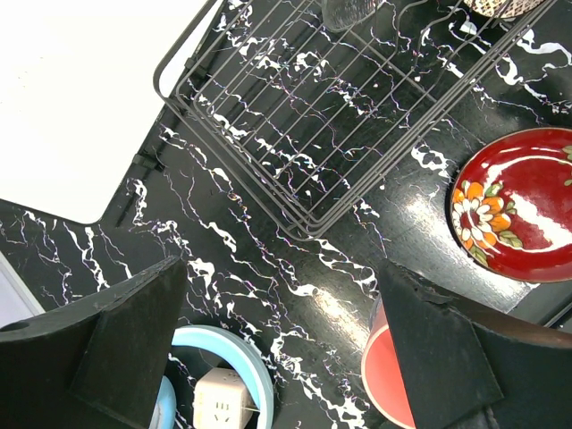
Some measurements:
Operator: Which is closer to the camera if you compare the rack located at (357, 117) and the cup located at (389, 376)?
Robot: The cup
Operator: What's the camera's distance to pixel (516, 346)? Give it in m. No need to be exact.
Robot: Approx. 0.06 meters
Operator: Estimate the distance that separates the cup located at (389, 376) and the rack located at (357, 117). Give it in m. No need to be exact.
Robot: Approx. 0.30 meters
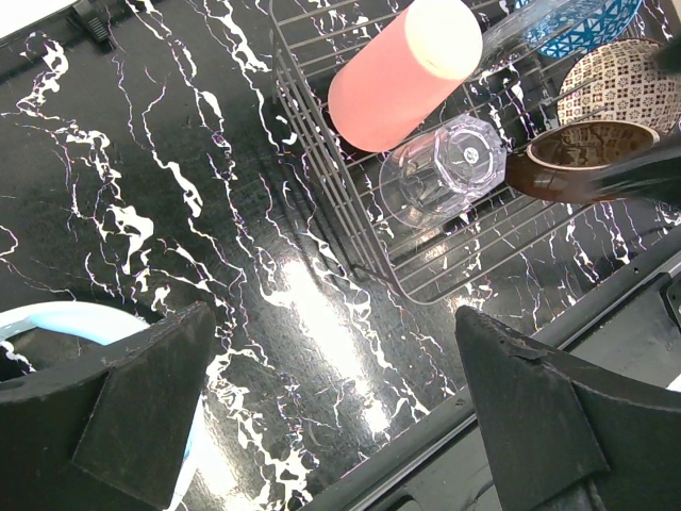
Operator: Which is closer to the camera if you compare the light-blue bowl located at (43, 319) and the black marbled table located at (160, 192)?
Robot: The light-blue bowl
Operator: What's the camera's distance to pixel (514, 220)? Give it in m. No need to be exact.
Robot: Approx. 0.47 meters
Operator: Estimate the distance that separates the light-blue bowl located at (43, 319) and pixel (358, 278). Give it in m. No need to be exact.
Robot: Approx. 0.26 meters
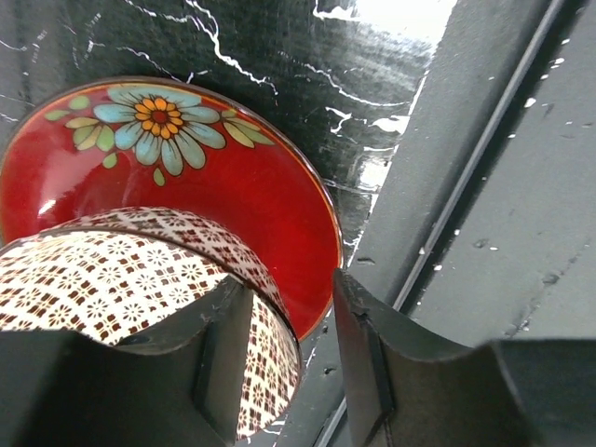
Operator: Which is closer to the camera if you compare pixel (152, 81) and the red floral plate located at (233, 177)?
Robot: Pixel (152, 81)
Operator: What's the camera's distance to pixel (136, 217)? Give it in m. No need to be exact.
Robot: Approx. 0.11 meters
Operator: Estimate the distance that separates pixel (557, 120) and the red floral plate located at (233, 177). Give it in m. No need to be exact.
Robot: Approx. 0.14 meters
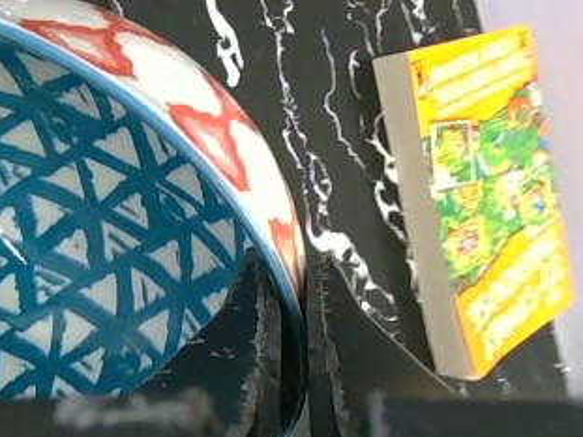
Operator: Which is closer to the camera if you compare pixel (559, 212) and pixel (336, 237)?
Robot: Pixel (336, 237)
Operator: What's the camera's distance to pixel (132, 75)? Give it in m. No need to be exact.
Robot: Approx. 0.11 meters
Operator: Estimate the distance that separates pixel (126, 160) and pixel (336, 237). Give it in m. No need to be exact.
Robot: Approx. 0.26 meters
